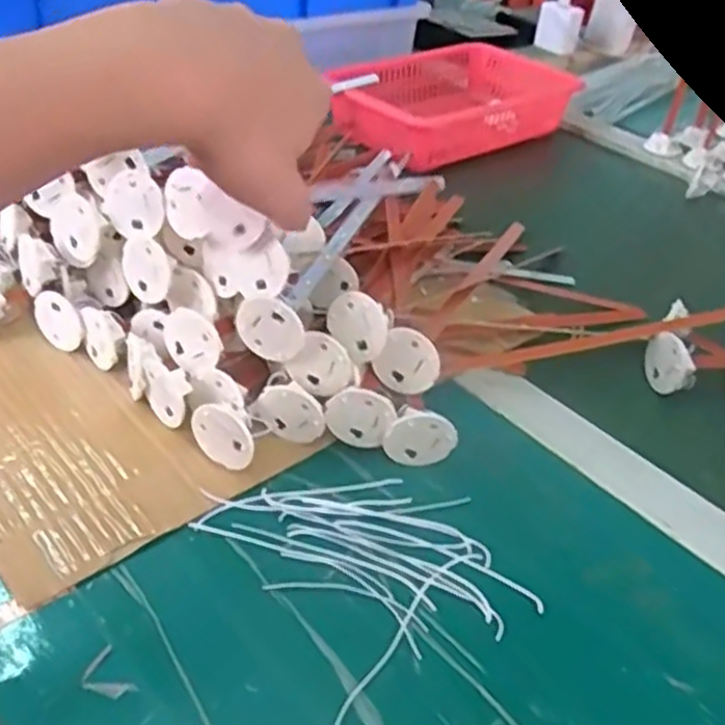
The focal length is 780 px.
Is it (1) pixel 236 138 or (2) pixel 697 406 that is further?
(2) pixel 697 406

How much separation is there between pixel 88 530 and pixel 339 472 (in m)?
0.131

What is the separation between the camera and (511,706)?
32.2 centimetres

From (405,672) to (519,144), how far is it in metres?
0.610

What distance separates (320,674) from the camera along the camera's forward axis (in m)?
0.332

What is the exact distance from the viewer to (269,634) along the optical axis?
347 millimetres

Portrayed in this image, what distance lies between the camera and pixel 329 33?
2.790 ft

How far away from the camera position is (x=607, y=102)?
88.7cm

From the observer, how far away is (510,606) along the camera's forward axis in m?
0.359

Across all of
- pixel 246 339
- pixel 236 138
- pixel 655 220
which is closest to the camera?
pixel 236 138

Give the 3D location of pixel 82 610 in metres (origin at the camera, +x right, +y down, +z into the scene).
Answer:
(-0.126, 0.112, 0.350)

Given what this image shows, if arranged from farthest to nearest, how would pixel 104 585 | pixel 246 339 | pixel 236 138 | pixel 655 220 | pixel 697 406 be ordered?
pixel 655 220
pixel 697 406
pixel 246 339
pixel 104 585
pixel 236 138

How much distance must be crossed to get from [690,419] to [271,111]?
331 mm

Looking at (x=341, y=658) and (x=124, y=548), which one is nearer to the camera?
(x=341, y=658)

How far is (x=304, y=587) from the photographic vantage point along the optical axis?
0.366 m

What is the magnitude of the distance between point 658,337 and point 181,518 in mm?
315

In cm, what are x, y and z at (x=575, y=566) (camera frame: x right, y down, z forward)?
(10.5, 10.0, 38.2)

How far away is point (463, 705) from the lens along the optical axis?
0.324 m

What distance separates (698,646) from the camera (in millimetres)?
348

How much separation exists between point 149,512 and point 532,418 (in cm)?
22.6

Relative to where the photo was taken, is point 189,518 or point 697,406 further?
point 697,406

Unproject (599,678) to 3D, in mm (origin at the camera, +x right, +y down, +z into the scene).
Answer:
(102, 136, 333)

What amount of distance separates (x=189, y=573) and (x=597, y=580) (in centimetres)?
19.6
